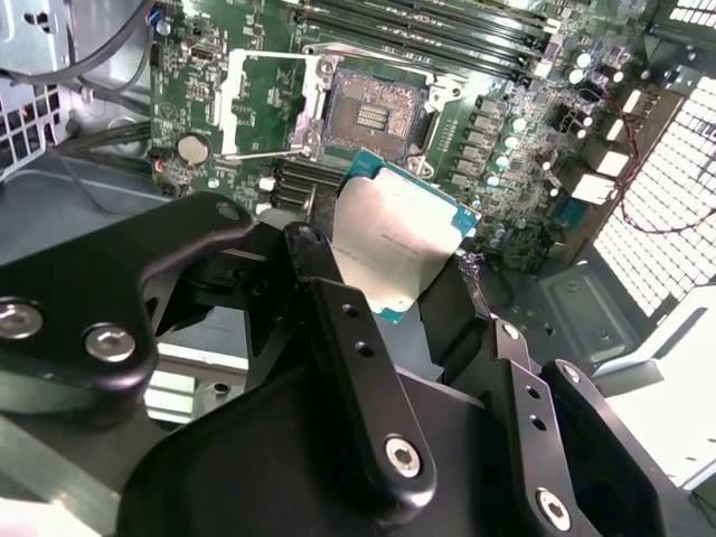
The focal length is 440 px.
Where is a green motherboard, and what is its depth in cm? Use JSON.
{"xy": [476, 94], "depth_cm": 28.0}
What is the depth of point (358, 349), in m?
0.079
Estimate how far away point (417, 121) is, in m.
0.288
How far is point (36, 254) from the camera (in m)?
0.068
